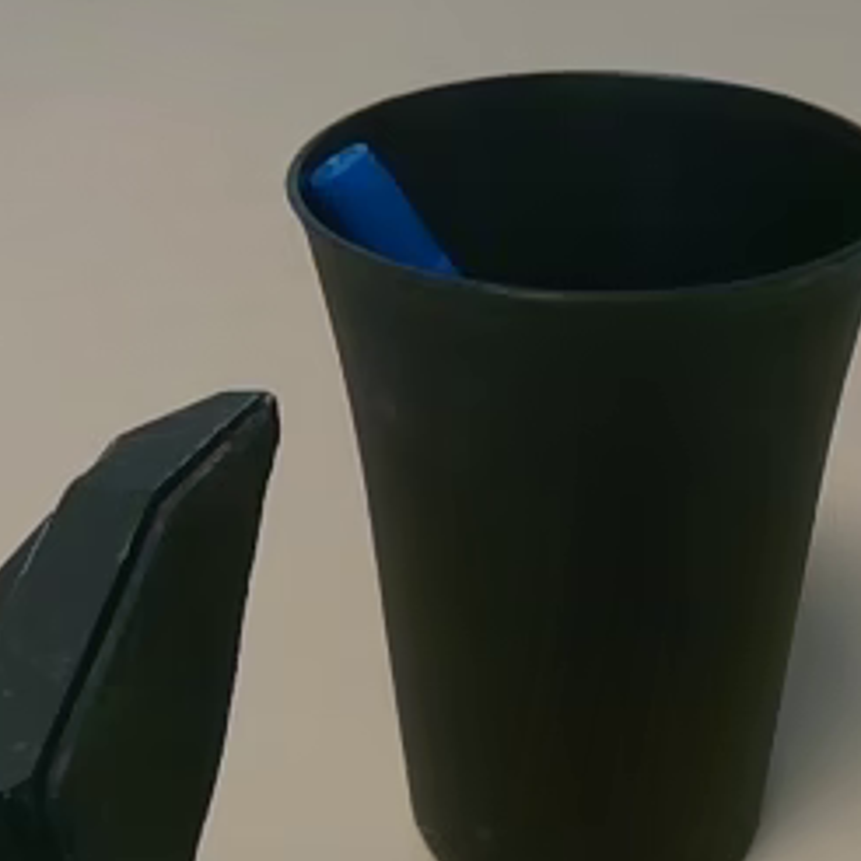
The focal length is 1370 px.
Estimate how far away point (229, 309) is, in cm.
40.4
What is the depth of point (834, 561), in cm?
29.9
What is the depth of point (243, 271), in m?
0.426
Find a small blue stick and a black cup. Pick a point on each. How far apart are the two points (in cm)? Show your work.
Small blue stick: pixel (379, 218), depth ≈ 18.3 cm
Black cup: pixel (596, 477), depth ≈ 16.8 cm
Gap in the image plane ≈ 4.3 cm
Depth gap = 18.3 − 16.8 = 1.5 cm
Distance = √(gap in the image plane² + depth gap²) = √(4.3² + 1.5²) = 4.6 cm
